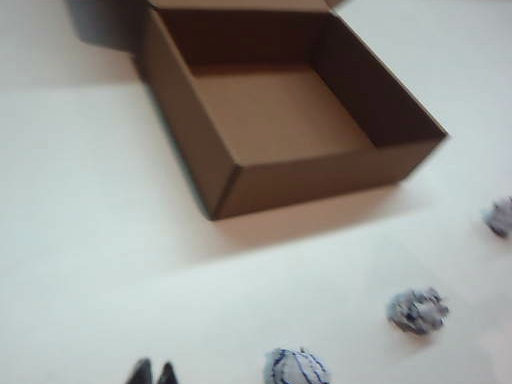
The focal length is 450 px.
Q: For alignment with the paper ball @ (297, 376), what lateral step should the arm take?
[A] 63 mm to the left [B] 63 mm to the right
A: B
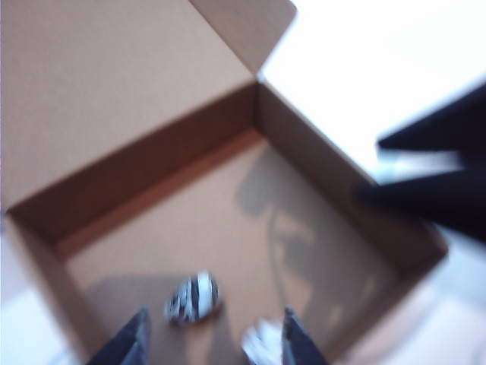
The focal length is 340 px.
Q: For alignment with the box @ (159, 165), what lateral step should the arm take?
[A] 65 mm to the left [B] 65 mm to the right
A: A
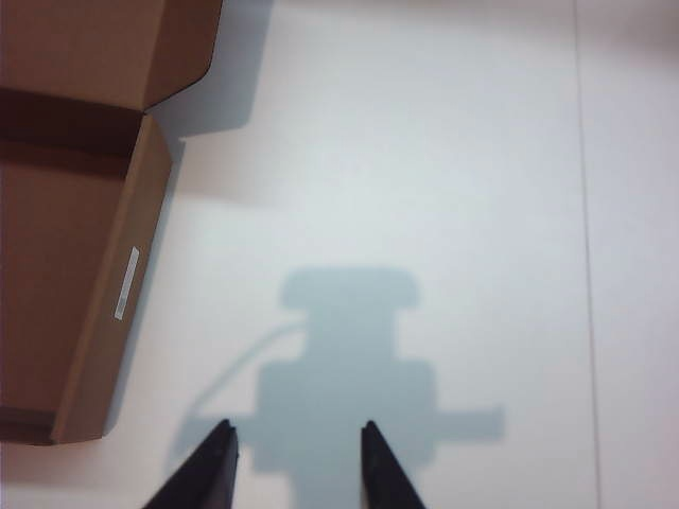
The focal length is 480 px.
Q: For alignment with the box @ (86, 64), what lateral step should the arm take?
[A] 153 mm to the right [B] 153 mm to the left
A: B
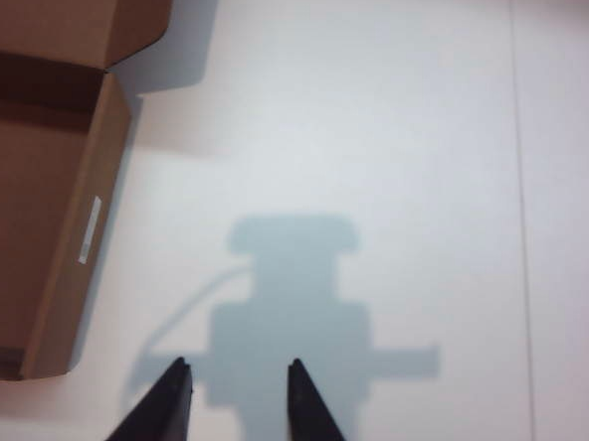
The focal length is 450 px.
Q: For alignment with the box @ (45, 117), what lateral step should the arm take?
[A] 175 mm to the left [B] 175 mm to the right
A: A
